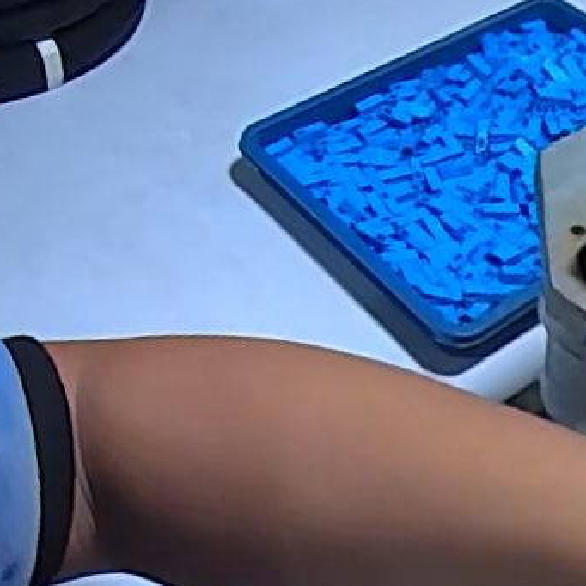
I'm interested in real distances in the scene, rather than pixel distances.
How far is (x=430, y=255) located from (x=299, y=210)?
9.4 centimetres

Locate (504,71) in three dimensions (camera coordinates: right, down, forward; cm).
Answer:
(16.2, -17.0, 78.5)

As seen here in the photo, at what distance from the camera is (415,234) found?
2.252 ft

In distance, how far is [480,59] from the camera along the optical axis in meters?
0.79

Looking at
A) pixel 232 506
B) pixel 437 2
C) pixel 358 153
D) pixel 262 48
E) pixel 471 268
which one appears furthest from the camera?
pixel 437 2

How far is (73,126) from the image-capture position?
78.8 centimetres

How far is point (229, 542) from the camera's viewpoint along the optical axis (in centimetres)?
32.6

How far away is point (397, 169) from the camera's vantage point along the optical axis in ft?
2.43

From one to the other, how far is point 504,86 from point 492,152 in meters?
0.07

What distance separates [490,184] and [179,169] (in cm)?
22.5

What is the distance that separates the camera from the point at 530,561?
0.26 metres

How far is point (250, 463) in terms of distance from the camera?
12.11 inches

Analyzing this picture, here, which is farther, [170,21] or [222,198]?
[170,21]

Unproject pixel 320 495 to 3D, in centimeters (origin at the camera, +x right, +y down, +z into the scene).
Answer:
(0.8, 5.7, 29.6)

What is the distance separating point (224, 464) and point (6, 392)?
0.07 m

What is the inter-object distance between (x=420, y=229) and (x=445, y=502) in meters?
0.43

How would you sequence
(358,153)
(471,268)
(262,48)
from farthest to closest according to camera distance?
(262,48) > (358,153) > (471,268)

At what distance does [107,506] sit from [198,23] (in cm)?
63.8

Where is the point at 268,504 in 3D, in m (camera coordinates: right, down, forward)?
(-0.007, 0.062, 0.305)

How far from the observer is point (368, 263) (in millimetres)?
673

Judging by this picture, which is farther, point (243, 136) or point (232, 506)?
point (243, 136)

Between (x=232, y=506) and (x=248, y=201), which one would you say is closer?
(x=232, y=506)

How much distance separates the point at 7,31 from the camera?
75.3 cm
